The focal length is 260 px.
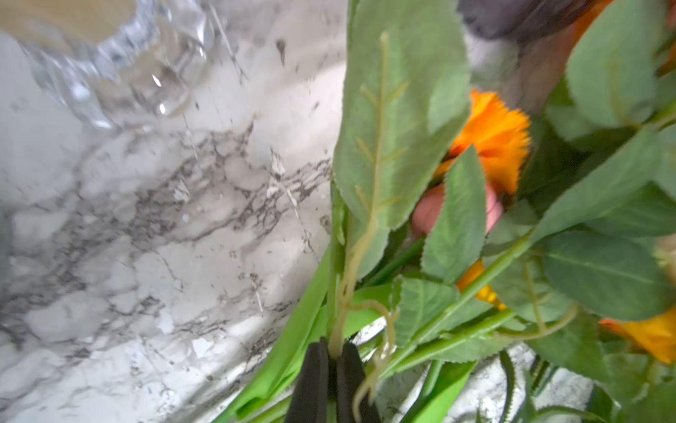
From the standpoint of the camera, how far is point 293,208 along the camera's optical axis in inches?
5.73

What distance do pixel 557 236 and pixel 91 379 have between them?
0.235 metres

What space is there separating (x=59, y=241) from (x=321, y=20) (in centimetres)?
18.1

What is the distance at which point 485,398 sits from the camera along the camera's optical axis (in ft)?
0.516

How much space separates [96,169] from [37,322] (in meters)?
0.080

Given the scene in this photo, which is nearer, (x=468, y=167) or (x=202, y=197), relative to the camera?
(x=468, y=167)

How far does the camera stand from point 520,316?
114mm

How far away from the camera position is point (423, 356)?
0.117 metres

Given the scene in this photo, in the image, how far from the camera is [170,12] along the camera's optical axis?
0.138 m

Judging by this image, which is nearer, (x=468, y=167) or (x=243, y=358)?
(x=468, y=167)

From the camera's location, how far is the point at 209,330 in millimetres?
139

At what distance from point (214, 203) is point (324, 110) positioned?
7.9 cm

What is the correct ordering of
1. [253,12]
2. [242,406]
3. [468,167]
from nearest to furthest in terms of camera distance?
[468,167] < [242,406] < [253,12]

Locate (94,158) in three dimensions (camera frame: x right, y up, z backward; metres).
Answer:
(-0.130, 0.027, -0.133)

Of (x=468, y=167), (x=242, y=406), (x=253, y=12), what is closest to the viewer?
(x=468, y=167)

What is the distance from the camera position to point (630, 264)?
107 millimetres

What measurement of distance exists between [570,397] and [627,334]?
0.079m

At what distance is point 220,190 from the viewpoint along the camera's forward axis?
141 mm

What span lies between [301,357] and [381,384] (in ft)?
0.173

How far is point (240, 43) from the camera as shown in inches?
5.61

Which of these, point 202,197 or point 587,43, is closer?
point 587,43

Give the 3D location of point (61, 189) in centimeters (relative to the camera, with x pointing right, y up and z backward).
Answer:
(-14.6, 1.1, -13.1)

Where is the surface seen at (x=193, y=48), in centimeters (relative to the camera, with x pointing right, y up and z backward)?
(-8.0, 8.4, -13.9)
